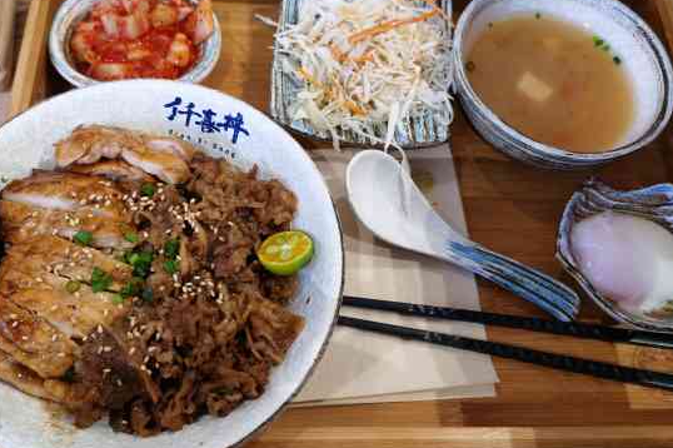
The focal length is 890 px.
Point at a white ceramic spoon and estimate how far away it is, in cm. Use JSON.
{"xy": [437, 235], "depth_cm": 47.7}
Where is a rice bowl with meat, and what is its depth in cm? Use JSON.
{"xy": [151, 318], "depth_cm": 39.4}
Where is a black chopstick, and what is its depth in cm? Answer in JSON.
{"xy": [548, 361], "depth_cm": 45.4}
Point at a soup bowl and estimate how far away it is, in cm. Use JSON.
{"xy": [598, 25], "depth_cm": 53.6}
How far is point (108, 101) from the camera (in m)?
0.442
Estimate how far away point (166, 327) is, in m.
0.392
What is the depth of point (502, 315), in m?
0.461
